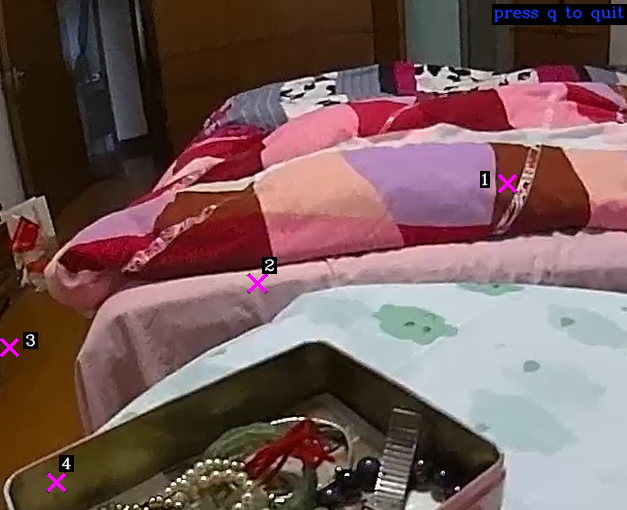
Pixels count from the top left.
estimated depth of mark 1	97.0 centimeters
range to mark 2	91.1 centimeters
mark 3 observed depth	190.7 centimeters
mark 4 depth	26.1 centimeters
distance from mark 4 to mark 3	191.2 centimeters
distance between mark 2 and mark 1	44.7 centimeters
